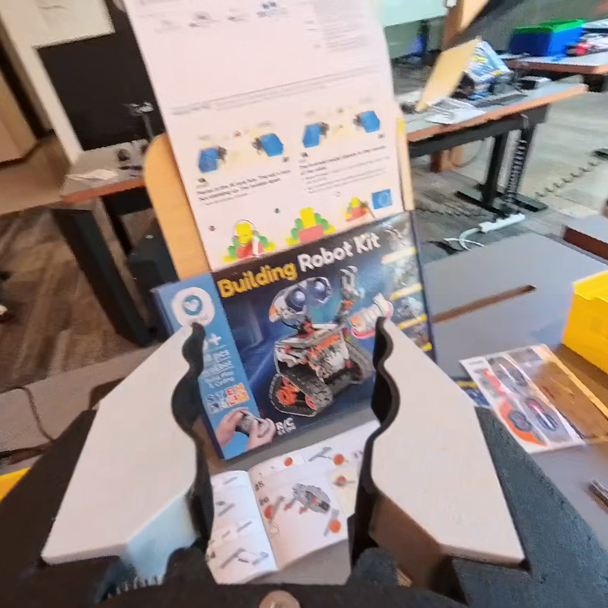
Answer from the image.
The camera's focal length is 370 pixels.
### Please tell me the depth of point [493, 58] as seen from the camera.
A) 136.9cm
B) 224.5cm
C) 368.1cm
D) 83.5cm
B

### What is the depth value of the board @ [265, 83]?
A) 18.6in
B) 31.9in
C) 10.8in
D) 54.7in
A

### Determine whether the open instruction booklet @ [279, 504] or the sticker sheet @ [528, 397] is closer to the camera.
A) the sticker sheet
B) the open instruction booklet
B

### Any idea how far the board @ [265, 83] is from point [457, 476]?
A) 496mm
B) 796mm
A

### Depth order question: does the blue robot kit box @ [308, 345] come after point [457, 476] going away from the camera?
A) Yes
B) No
A

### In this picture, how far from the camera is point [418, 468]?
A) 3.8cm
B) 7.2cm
B

